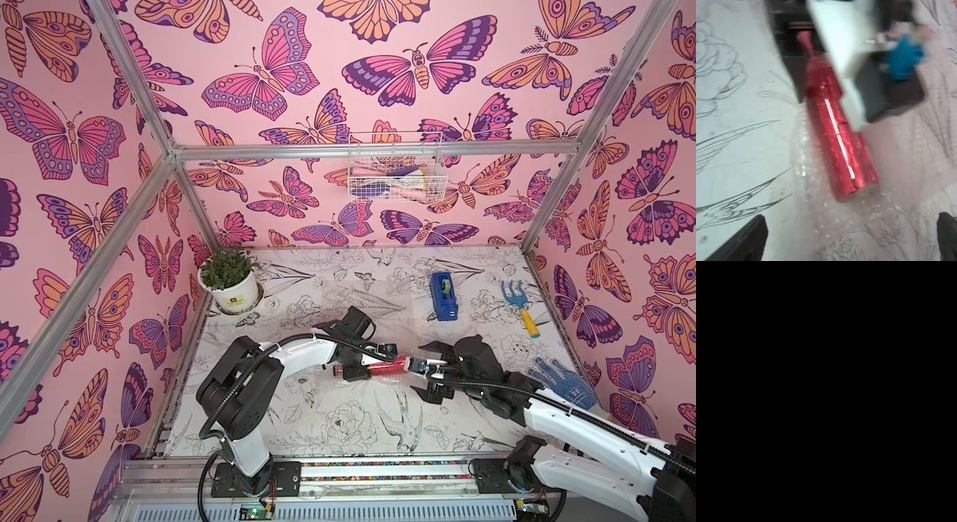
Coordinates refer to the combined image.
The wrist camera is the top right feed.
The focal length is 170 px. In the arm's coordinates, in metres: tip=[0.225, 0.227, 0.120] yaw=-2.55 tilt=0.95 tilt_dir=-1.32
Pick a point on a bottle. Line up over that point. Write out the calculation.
Bottle: at (843, 145)
Where the gripper would land: (809, 215)
Offset right in the image ≈ 0.018 m
Offset up in the image ≈ 0.063 m
Image right, in the arm's axes = (cos(yaw), sin(yaw)) = (cos(-2.55), sin(-2.55)) = (-0.830, -0.558)
Image up, in the arm's axes = (-sin(yaw), cos(yaw)) = (0.558, -0.830)
Move = offset right × image right + offset up × image up = 0.018 × (-0.830, -0.558) + 0.063 × (0.558, -0.830) = (0.020, -0.062) m
New position = tip + move = (0.225, 0.227) + (0.020, -0.062) = (0.245, 0.165) m
Length of the move = √(0.020² + (-0.062)²) = 0.065 m
Lined up before the move (within 0.02 m)? 0.065 ≥ 0.02, so no
